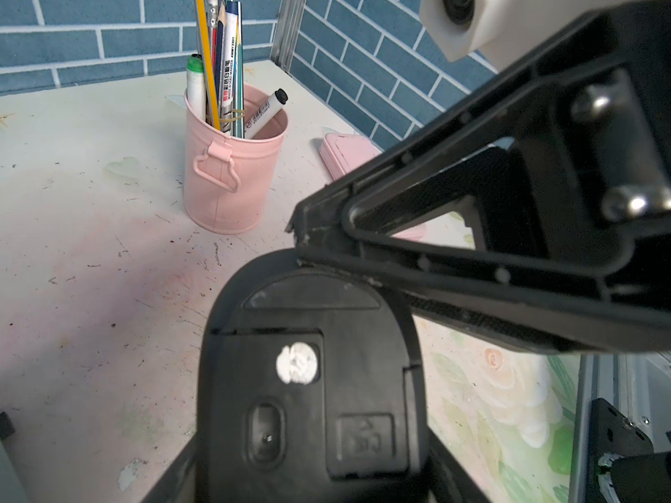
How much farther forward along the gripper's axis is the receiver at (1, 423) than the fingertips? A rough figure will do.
7 centimeters

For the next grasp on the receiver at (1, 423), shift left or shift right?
Left

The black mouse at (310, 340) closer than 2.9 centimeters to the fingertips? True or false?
False

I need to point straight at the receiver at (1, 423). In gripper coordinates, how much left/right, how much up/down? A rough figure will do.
20 centimeters left, 9 centimeters down

